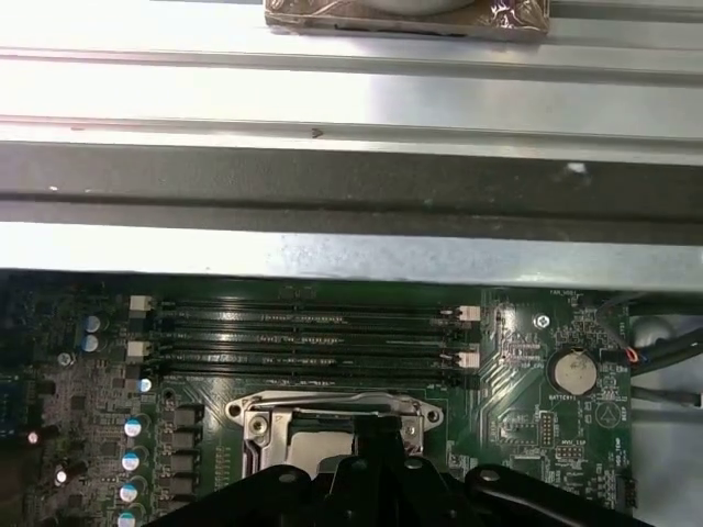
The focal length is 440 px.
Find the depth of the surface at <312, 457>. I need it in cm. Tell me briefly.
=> Looking through the camera, the surface at <312, 457> is about 19.6 centimeters away.
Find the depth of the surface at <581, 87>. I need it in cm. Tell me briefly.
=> Looking through the camera, the surface at <581, 87> is about 24.8 centimeters away.
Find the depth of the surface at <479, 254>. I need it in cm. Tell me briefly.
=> Looking through the camera, the surface at <479, 254> is about 6.3 centimeters away.
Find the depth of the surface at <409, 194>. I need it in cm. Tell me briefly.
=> Looking through the camera, the surface at <409, 194> is about 6.2 centimeters away.
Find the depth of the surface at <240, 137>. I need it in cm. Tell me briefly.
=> Looking through the camera, the surface at <240, 137> is about 24.4 centimeters away.
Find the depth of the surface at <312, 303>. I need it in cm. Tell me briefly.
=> Looking through the camera, the surface at <312, 303> is about 20.8 centimeters away.
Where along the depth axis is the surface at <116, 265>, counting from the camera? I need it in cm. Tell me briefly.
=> In camera coordinates, the surface at <116, 265> has a depth of 6.2 centimeters.
